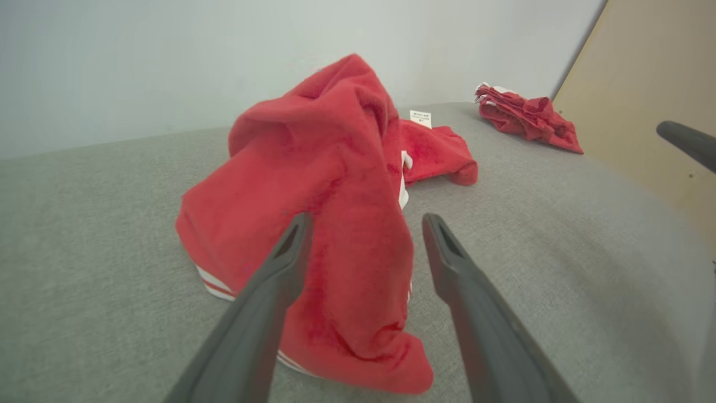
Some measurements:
Between the spot at (103, 23) and the tan board at pixel (644, 83), what's closest to the camera?
spot at (103, 23)

I want to know how far the spot at (465, 85) is from the camera. Use cm. Just the number.
78

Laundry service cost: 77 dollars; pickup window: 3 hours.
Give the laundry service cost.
77 dollars

Can you tell me whether the spot at (436, 22) or the spot at (644, 79) is closer to the camera?
spot at (436, 22)

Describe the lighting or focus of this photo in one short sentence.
The photo is evenly lit but a little hazy and soft.

i need the depth for the spot at (182, 359)
Use cm. Just the number.
12

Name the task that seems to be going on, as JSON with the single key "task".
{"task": "picking up or folding red garments"}

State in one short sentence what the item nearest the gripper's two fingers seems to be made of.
It seems to be made of soft fabric.

